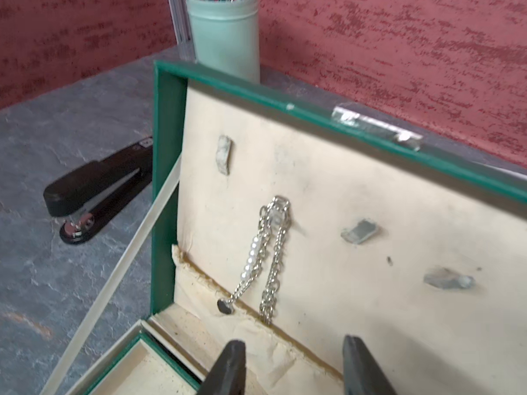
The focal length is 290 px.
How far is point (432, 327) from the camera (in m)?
0.13
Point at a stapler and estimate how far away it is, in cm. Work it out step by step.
Location: (88, 181)
Edges: (93, 161), (118, 212)
Span in the image = √((118 - 93)² + (212 - 161)²) = 57 px
Physical span ≈ 6.0 cm
Depth = focal length · physical span / span in the image = 290 · 6.0 / 57 = 30.5 cm
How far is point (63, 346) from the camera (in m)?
0.24
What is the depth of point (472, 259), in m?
0.12
